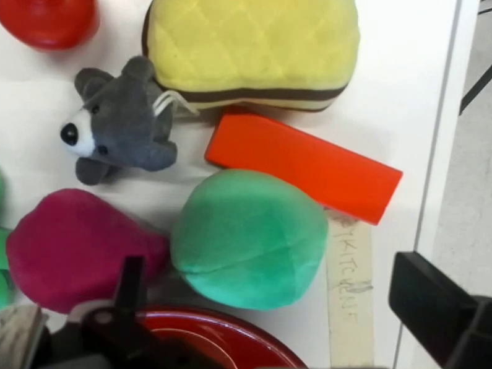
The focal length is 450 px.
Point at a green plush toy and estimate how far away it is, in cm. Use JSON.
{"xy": [248, 242], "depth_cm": 17.5}
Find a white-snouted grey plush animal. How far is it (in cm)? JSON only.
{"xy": [128, 126], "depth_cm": 17.5}
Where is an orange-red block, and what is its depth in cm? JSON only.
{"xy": [307, 164], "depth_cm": 21.8}
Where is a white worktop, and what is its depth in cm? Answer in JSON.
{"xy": [9, 106], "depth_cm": 22.3}
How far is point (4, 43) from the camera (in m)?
0.217
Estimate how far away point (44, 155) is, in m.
0.229
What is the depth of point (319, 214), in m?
0.188
